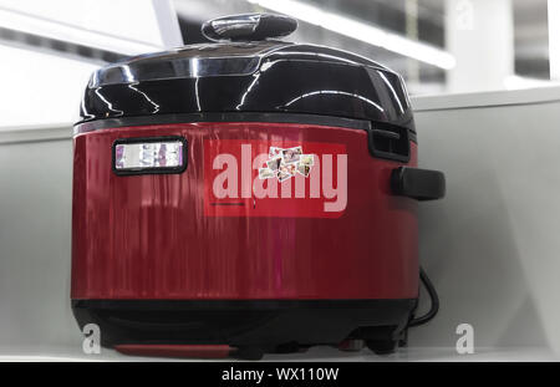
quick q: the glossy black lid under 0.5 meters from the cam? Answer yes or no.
no
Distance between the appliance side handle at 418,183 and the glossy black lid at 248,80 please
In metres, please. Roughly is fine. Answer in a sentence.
The distance from the appliance side handle at 418,183 to the glossy black lid at 248,80 is 0.2 meters.
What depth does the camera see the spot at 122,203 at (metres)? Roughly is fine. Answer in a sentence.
In this image, the depth of the spot at 122,203 is roughly 1.2 meters.
